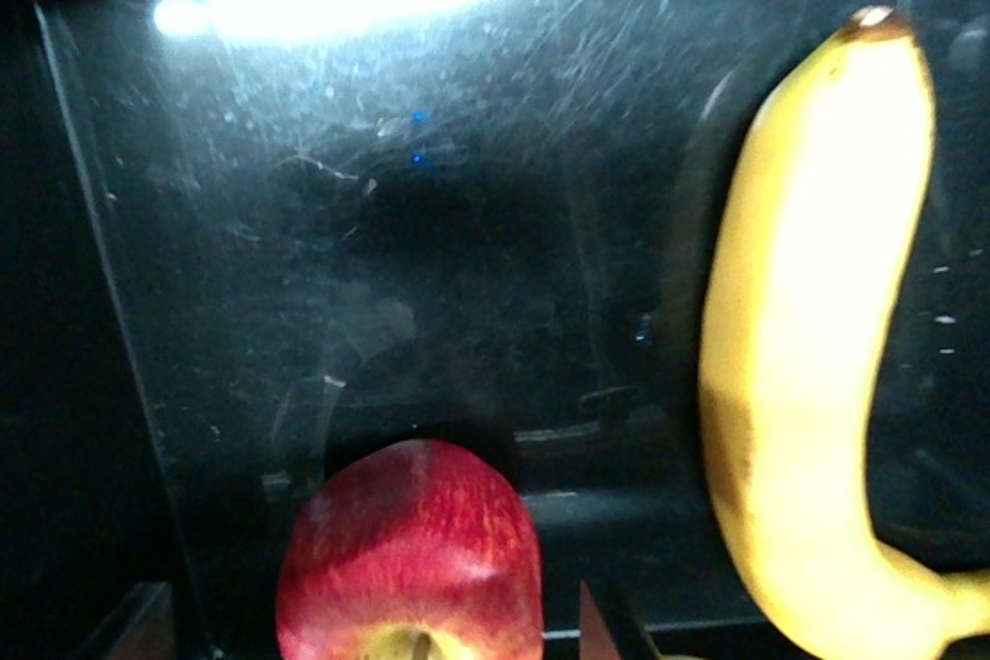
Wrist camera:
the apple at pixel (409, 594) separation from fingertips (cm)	1.5
